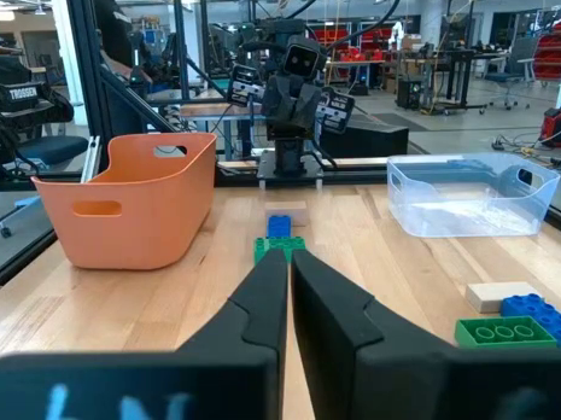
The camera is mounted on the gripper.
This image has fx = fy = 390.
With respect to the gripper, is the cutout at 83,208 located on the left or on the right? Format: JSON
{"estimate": "left"}
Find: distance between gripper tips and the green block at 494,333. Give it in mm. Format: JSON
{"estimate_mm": 289}
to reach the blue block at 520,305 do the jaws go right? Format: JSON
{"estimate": true}
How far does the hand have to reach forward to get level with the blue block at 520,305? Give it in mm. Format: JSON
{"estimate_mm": 192}
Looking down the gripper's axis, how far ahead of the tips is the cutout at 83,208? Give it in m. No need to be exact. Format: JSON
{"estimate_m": 0.32}
